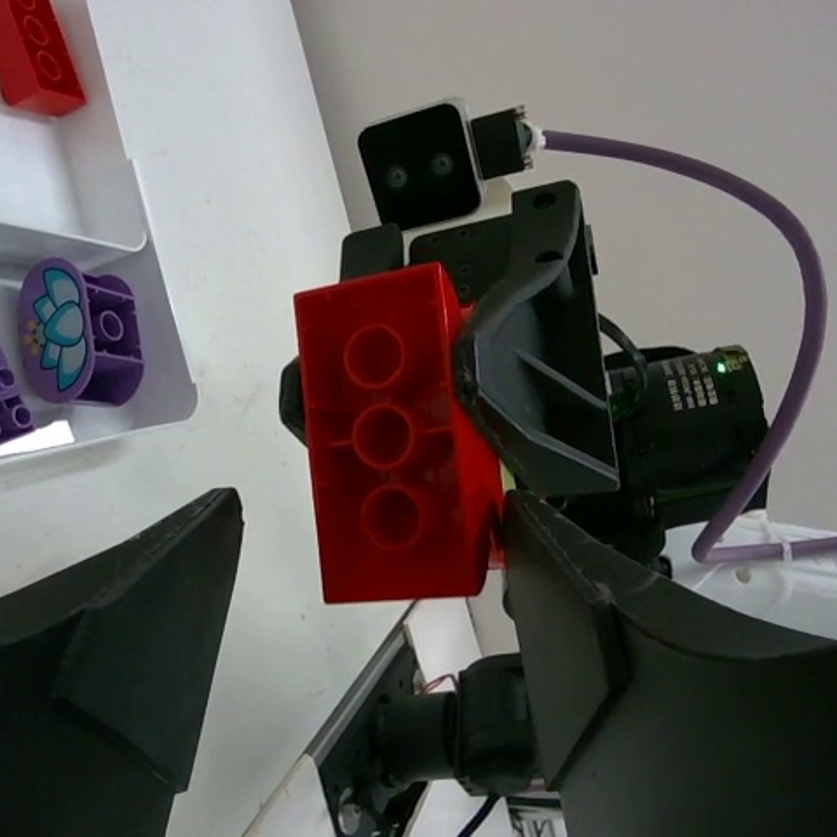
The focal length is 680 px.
I need to move sideways to line up with the white tray at (40, 187), and the move is 7 in left.
The camera is separated from the white tray at (40, 187) by 13 in.
Measured from the camera, the red lego at (408, 492) is 5 in away.
